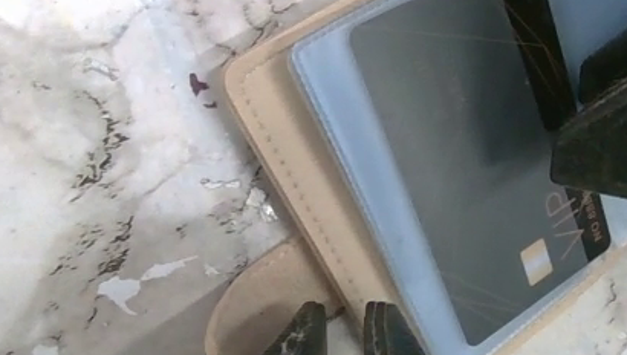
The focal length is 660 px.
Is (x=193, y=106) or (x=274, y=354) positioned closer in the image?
(x=274, y=354)

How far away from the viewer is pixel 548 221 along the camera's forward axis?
174 mm

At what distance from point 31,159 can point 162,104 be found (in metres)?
0.027

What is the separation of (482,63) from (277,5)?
5.1 centimetres

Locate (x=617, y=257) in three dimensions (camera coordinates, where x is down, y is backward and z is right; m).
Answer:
(0.024, -0.193, 0.093)

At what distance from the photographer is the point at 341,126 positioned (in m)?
0.149

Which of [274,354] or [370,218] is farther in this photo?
[370,218]

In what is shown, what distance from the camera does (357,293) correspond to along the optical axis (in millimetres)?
159

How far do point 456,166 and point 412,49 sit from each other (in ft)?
0.099

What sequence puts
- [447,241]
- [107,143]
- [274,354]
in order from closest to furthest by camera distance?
[274,354], [107,143], [447,241]

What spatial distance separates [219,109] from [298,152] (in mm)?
19

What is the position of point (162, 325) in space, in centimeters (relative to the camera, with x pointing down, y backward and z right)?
(3.3, -14.8, -3.3)

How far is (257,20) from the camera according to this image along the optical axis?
0.480ft

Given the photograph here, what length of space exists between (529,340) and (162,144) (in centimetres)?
11.6

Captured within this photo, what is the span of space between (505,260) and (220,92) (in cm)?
8.4

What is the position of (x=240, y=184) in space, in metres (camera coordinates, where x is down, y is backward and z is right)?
(0.002, -0.150, -0.016)

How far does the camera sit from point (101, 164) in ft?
0.457

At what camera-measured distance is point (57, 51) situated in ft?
0.439

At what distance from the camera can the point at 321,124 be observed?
147mm

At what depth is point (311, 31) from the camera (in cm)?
14.8

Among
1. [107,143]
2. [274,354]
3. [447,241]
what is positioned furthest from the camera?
[447,241]

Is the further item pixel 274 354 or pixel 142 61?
pixel 142 61

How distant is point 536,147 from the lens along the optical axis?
0.553 feet
